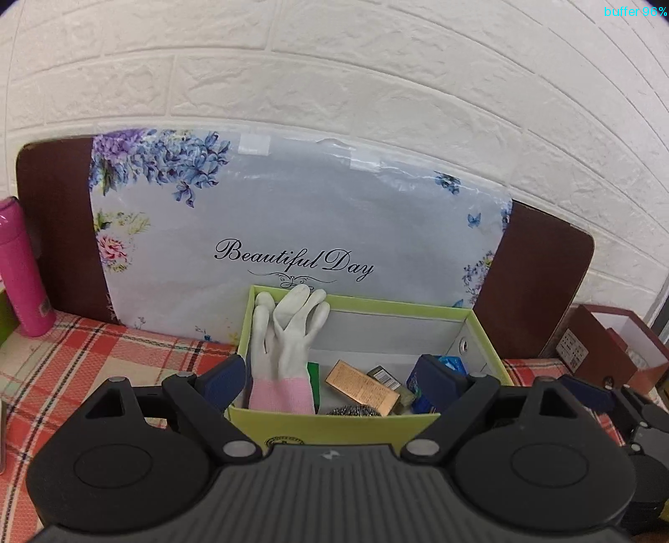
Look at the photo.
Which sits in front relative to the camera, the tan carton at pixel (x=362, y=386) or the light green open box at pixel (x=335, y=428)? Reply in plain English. I'd say the light green open box.
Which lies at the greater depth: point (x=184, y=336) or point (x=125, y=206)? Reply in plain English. Point (x=184, y=336) is further.
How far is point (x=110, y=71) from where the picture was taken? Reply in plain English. I'd estimate 21.5 centimeters.
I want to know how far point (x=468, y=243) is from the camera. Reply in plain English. Roughly 33.8 centimeters.
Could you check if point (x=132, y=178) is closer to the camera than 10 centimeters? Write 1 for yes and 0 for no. 0
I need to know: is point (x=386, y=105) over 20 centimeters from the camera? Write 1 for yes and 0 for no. 1
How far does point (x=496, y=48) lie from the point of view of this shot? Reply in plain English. It's 23.4 centimeters away.
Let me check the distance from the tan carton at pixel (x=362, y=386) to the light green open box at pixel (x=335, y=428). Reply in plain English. About 8.5 centimeters apart.
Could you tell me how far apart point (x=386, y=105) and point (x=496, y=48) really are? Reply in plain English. About 15.8 centimeters apart.
